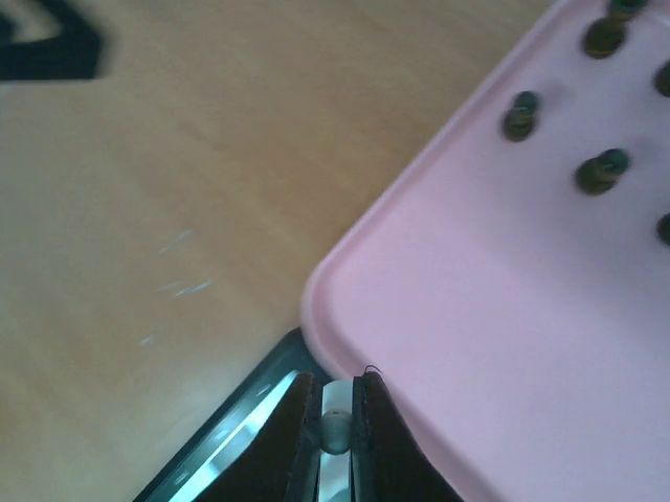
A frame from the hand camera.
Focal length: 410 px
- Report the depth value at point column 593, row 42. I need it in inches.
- The depth is 7.0 in.
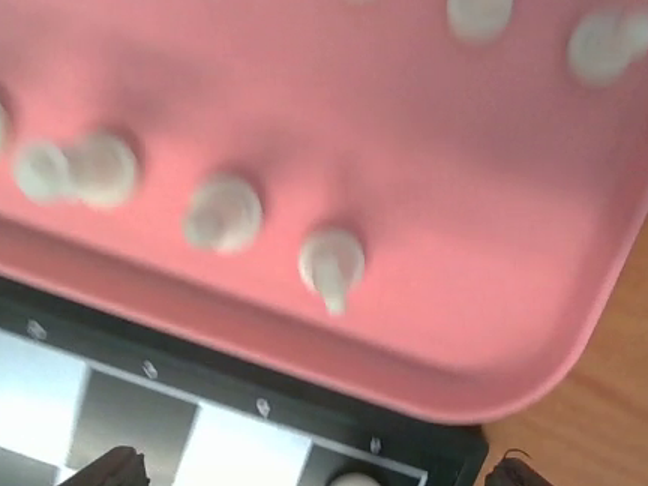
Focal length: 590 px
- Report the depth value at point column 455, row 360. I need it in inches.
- The depth is 6.5 in.
